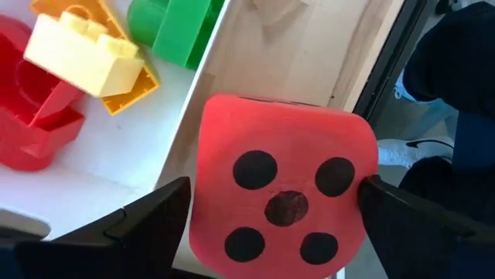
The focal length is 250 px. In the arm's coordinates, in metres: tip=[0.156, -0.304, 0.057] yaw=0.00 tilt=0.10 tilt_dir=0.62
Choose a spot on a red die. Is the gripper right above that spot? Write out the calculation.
Red die: pixel (285, 186)
Where the gripper would land: (272, 185)
Offset right in the image ~ 0.004 m
Offset up in the image ~ 0.003 m
Image right, in the arm's axes = (cos(yaw), sin(yaw)) = (cos(0.00), sin(0.00)) = (1.000, 0.000)
Image up, in the arm's axes = (-sin(yaw), cos(yaw)) = (0.000, 1.000)
Move = offset right * image right + offset up * image up = 0.004 * (1.000, 0.000) + 0.003 * (0.000, 1.000) = (0.004, 0.003) m
Goal = tip + move = (0.156, -0.304) + (0.004, 0.003) = (0.160, -0.301) m
Length of the move = sqrt(0.004**2 + 0.003**2) = 0.005 m
Lined up (within 0.02 m)? 0.005 < 0.02, so yes
